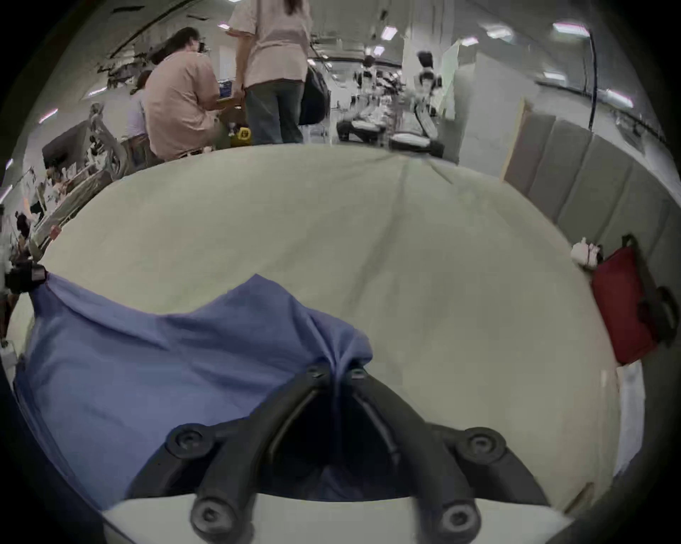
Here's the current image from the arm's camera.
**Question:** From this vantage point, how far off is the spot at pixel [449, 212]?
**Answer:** 29 centimeters

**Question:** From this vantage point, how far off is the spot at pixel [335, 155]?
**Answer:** 47 centimeters

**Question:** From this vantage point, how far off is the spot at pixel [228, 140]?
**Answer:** 124 centimeters

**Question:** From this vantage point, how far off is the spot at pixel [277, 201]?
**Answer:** 27 centimeters

